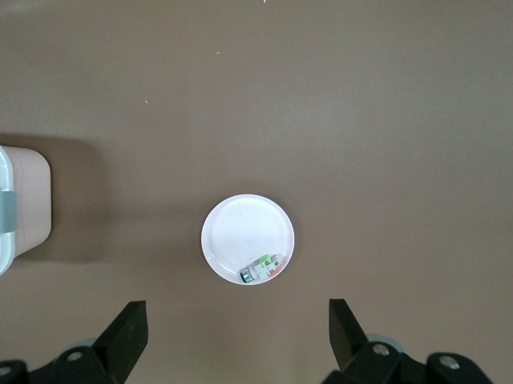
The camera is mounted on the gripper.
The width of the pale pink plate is 18.5 cm.
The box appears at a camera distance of 51.2 cm.
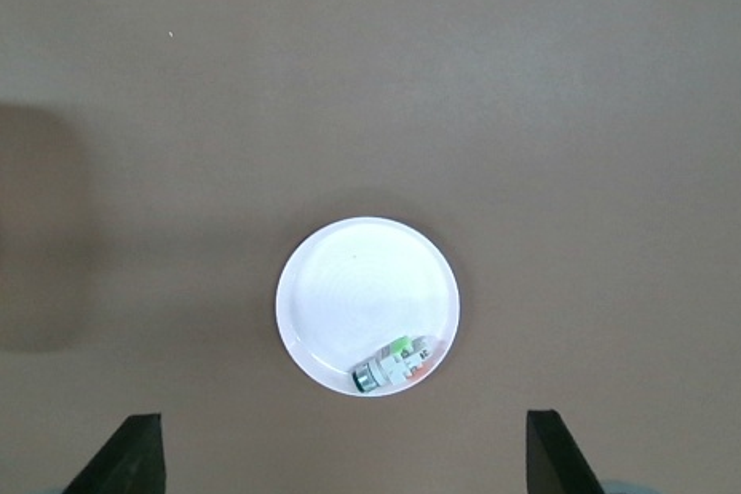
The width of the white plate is 18.6 cm.
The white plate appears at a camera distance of 63.4 cm.
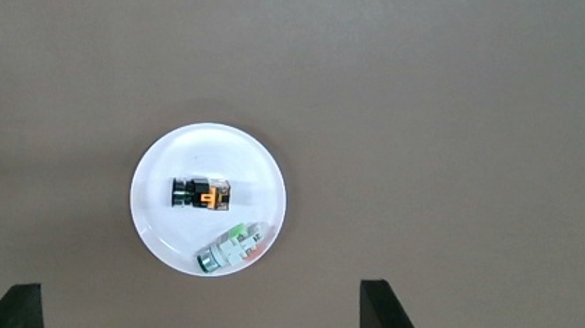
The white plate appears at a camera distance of 65.7 cm.
